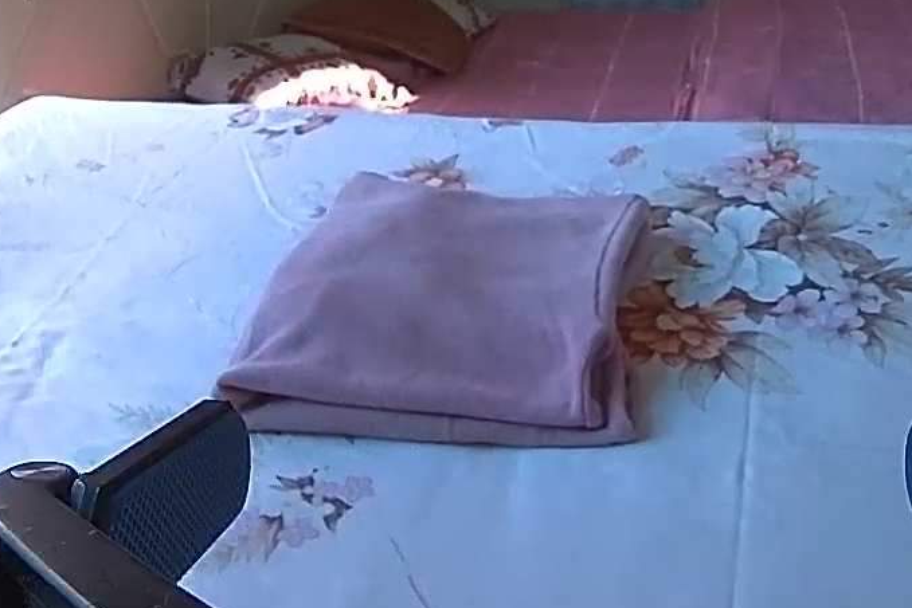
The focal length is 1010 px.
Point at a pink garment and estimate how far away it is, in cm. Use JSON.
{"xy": [429, 310], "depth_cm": 60.8}
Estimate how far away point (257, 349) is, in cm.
58.6
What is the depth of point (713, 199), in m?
0.807
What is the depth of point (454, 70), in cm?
216.0
